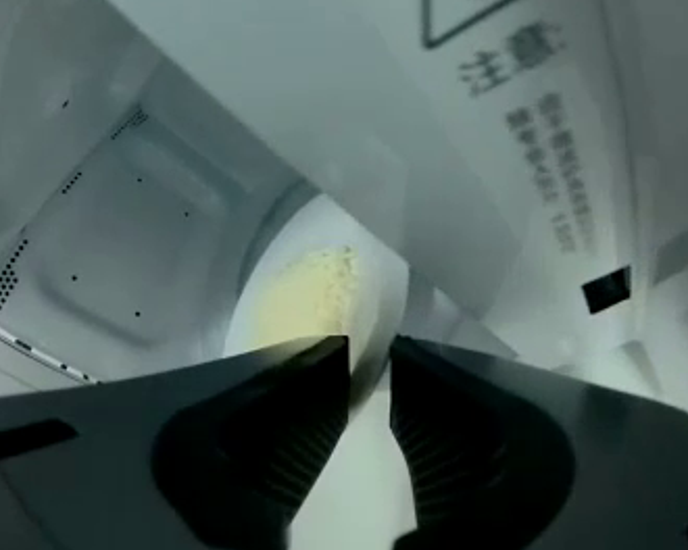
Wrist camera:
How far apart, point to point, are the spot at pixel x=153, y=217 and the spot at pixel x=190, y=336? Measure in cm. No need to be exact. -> about 13 cm
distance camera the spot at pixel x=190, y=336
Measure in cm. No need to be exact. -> about 31 cm
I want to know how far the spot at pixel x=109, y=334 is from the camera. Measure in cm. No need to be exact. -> about 26 cm
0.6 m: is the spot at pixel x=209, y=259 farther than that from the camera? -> no
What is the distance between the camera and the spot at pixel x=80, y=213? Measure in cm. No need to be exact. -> about 25 cm
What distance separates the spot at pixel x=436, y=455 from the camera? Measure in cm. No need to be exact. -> about 9 cm
